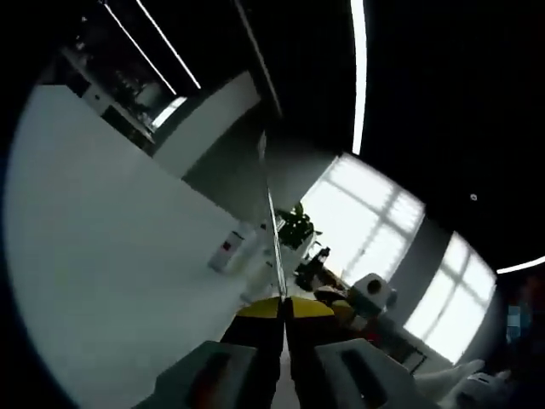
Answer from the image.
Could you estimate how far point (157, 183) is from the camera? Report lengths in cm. approx. 48 centimeters
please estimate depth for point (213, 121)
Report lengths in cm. approx. 241 centimeters
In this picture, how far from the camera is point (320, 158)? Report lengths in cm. approx. 282 centimeters
